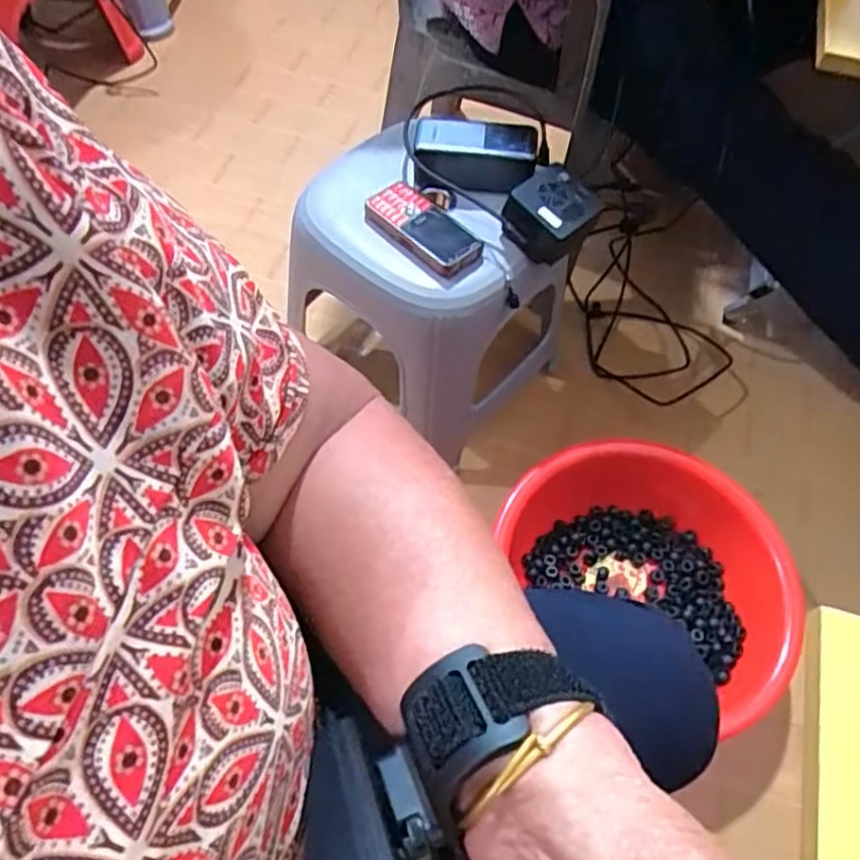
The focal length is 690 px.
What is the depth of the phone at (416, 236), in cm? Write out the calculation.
Opposite edges: (376, 192), (470, 265)
True size parallel to the image plane ≈ 12.4 cm
Size in the image = √((470 - 376)² + (265 - 192)²) = 119 px
Distance from the camera = focal length · true size / size in the image = 690 · 12.4 / 119 = 71.9 cm
